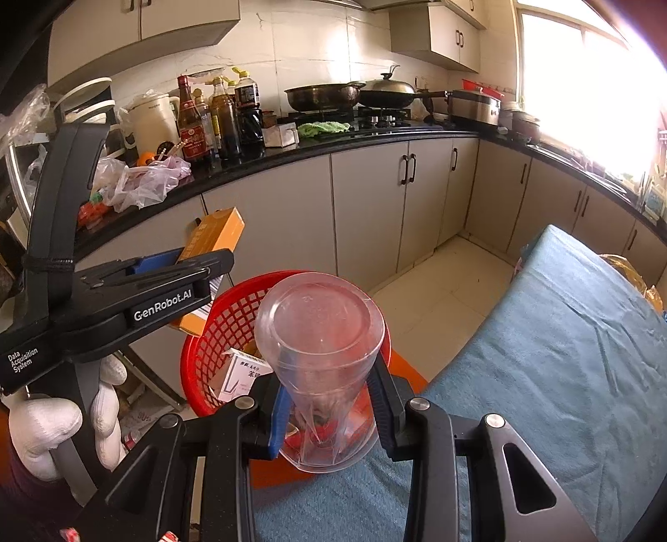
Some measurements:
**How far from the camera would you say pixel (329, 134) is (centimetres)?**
about 71.8cm

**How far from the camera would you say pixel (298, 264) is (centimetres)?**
about 84.2cm

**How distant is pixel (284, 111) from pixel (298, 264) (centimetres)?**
about 76.4cm

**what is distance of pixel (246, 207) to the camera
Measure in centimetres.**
about 61.8cm

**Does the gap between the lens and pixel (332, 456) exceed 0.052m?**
yep

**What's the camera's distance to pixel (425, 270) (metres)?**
about 1.375m

